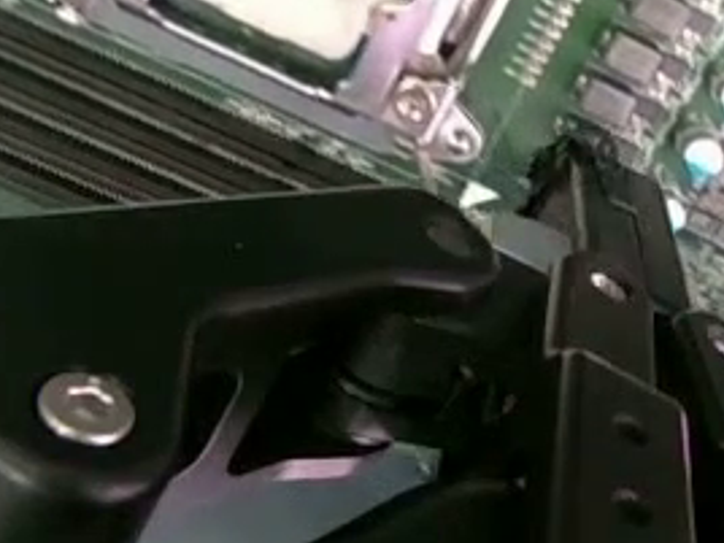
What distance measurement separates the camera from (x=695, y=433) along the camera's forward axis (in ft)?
0.357

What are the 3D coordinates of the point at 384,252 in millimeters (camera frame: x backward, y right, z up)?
(-108, 3, 2)

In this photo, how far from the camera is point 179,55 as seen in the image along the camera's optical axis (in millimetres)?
224

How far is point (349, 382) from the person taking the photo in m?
0.111

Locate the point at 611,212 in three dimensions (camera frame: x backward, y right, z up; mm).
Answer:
(-143, 34, 8)

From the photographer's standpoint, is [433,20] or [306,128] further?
[306,128]

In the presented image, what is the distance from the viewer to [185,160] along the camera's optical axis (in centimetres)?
23.7

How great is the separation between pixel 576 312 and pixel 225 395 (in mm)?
38

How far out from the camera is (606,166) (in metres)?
0.156

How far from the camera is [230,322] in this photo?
93mm

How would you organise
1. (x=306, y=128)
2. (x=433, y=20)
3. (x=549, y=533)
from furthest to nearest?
(x=306, y=128)
(x=433, y=20)
(x=549, y=533)

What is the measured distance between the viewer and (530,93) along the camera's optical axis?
0.720 feet

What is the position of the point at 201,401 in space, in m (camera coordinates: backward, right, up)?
(-0.098, -0.014, -0.012)

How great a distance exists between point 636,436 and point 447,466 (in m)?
0.026

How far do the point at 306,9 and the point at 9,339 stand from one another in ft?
0.465

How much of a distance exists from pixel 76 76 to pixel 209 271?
5.84 inches

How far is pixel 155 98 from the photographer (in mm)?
231

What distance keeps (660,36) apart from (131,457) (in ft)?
0.532

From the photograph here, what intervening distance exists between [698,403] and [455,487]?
1.40 inches

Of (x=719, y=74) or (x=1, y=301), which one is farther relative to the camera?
(x=719, y=74)

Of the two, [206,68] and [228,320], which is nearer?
[228,320]

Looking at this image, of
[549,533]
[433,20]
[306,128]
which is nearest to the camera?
[549,533]

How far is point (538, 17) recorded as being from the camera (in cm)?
21.2
